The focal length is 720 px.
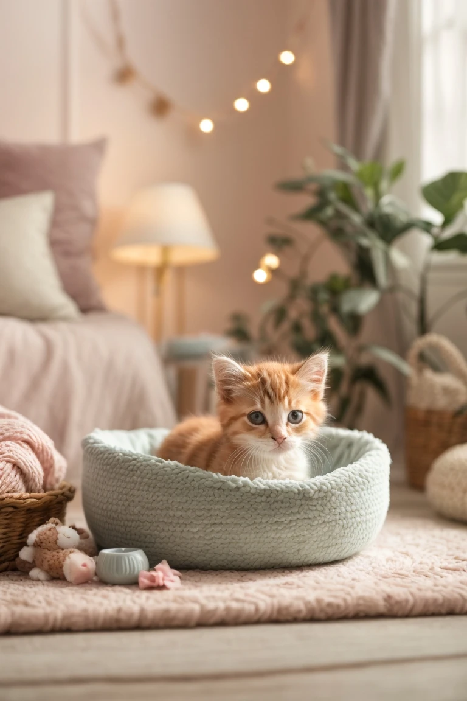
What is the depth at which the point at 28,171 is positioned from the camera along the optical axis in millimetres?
2564

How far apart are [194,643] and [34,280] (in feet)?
4.92

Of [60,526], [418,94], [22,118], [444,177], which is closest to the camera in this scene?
[60,526]

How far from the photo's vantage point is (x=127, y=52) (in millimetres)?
3232

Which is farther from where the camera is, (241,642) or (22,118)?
(22,118)

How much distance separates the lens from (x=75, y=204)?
2650 millimetres

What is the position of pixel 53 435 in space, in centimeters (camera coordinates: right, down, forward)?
(-50, 24, 200)

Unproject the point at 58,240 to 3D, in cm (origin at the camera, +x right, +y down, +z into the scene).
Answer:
(-63, -40, 259)

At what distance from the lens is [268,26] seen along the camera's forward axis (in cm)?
330

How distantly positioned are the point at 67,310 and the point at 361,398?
1072 mm

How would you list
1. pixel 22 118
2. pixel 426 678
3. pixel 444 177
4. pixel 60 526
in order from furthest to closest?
pixel 22 118 → pixel 444 177 → pixel 60 526 → pixel 426 678

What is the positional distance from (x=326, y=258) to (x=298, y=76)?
888 millimetres

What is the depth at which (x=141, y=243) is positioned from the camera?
2.85 m

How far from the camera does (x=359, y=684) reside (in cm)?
92

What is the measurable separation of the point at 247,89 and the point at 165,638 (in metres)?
2.81

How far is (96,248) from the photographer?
129 inches

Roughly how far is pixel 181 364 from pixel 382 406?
0.81 metres

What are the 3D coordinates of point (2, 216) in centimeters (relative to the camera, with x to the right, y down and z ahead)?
(-75, -43, 232)

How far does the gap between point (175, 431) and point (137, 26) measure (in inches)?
91.3

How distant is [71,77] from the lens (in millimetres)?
3168

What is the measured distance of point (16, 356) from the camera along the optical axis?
198 centimetres

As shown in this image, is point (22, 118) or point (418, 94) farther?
point (22, 118)

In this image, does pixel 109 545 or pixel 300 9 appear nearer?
pixel 109 545
